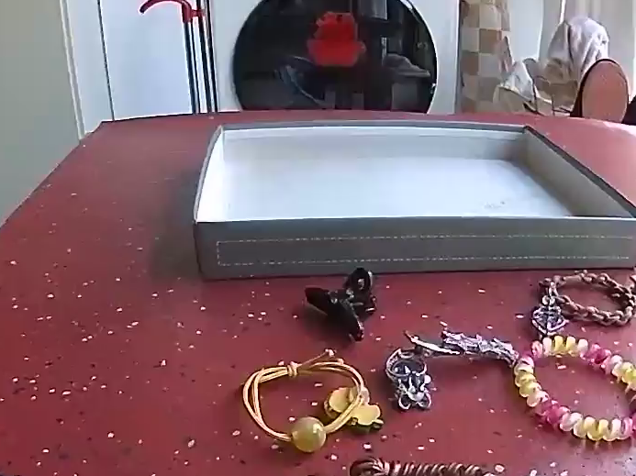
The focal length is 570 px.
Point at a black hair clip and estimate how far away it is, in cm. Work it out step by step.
Pixel: (348, 304)
Opposite edges: (330, 318), (369, 271)
Span in the image = √((369 - 330)² + (318 - 271)²) = 61 px
True span ≈ 3.1 cm
Distance = focal length · true span / span in the image = 570 · 3.1 / 61 = 29.0 cm
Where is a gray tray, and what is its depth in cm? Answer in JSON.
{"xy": [292, 196], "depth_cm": 41.9}
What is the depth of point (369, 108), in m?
1.317
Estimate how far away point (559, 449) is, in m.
0.206
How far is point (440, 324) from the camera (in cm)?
28.4
